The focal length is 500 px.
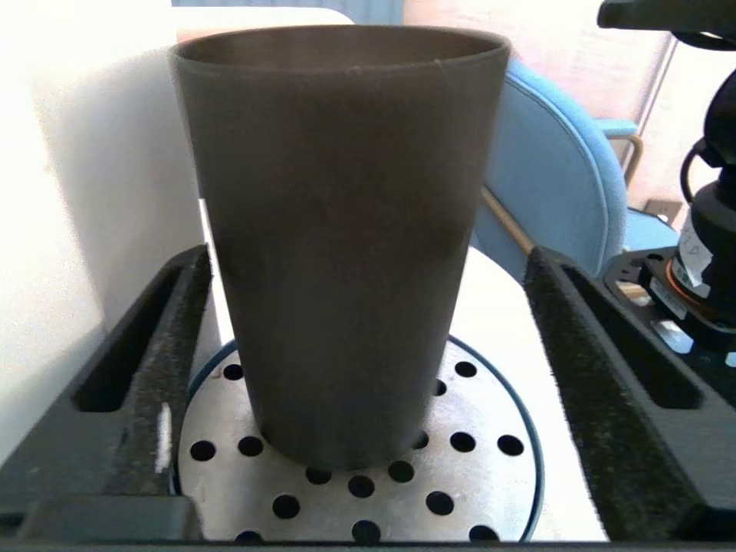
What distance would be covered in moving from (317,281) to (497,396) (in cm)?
11.5

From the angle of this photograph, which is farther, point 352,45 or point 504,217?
point 504,217

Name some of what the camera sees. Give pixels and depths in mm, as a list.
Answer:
- tray (504, 475): 170 mm
- cup (339, 230): 104 mm

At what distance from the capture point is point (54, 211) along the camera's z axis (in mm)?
87

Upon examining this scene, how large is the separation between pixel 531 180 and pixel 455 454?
23.65 inches

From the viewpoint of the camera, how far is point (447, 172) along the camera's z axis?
106mm

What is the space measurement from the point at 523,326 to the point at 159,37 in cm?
25.2

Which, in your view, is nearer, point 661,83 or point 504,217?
point 504,217

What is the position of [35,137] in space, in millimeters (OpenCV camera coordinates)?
(-58, -24, 80)

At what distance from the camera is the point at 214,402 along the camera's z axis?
7.31 inches

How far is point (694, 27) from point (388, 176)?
25.1cm

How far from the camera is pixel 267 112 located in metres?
0.089

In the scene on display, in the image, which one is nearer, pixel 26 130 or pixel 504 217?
pixel 26 130

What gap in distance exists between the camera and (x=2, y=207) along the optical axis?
7.6 centimetres

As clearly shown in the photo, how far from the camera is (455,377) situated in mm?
206

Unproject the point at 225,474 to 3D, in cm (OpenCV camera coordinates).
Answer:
(-4.8, 6.7, 16.2)

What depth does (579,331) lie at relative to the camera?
103 mm

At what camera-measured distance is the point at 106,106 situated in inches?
3.97
